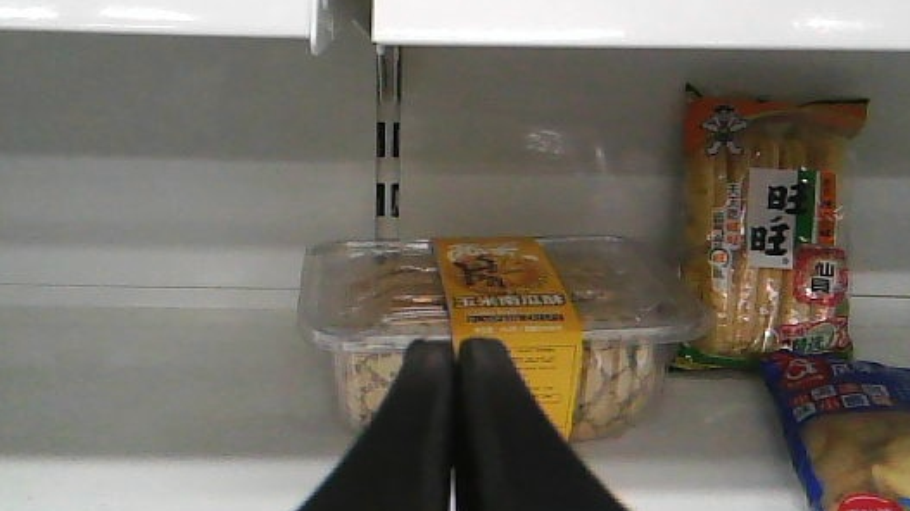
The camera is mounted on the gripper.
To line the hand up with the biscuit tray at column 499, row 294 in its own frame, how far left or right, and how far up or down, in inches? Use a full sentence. To center the biscuit tray at column 499, row 294 on the tool axis, the gripper moves 1.2 in right and 6.6 in down.
